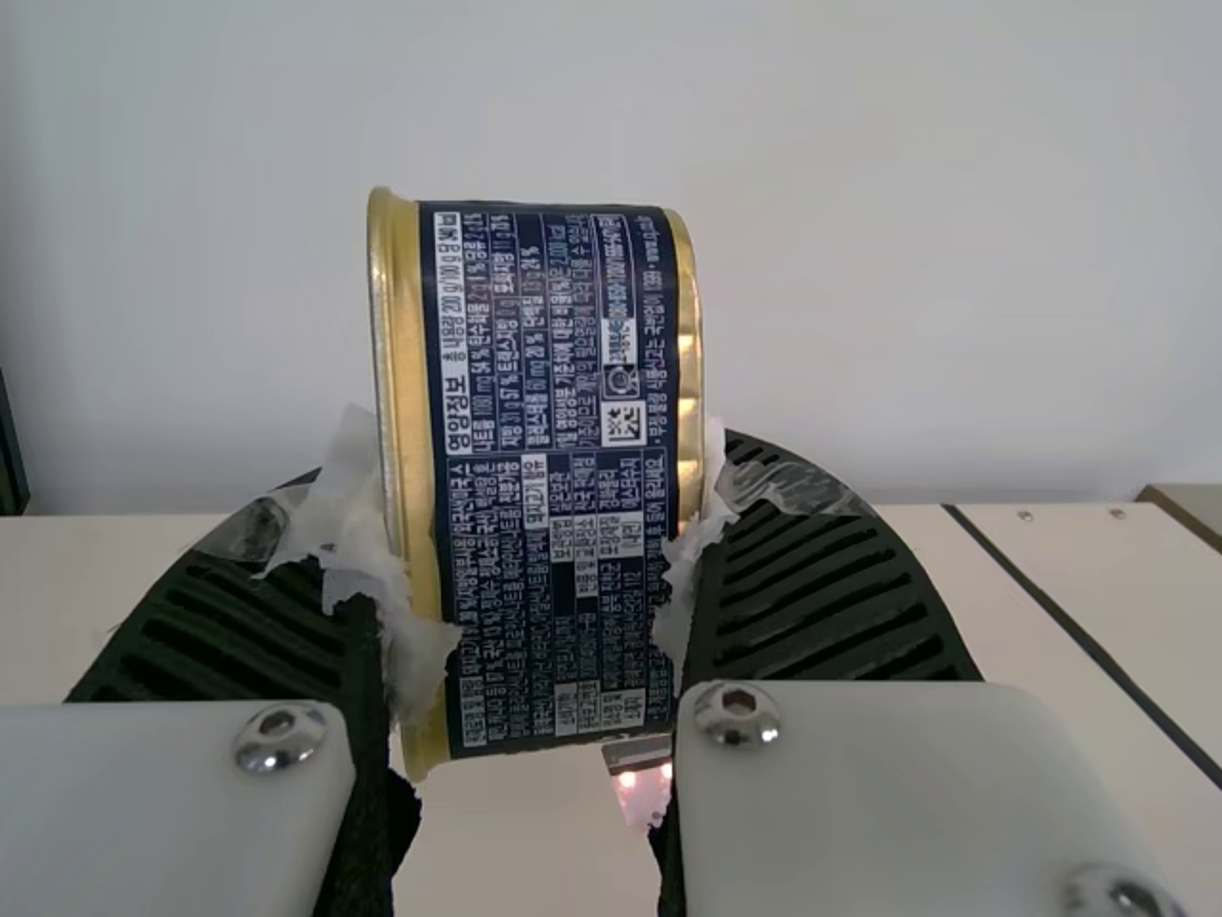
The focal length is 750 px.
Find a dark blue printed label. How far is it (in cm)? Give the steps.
Pixel: (548, 300)
Edges: (545, 206), (575, 736)
Size in the image = sqrt((575 - 545)**2 + (736 - 206)**2) = 531 px
Actual size ~ 7.9 cm
Depth = focal length * actual size / size in the image = 750 * 7.9 / 531 = 11.2 cm
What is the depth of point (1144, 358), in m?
0.678
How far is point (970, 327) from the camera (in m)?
0.621
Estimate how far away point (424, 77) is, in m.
0.427
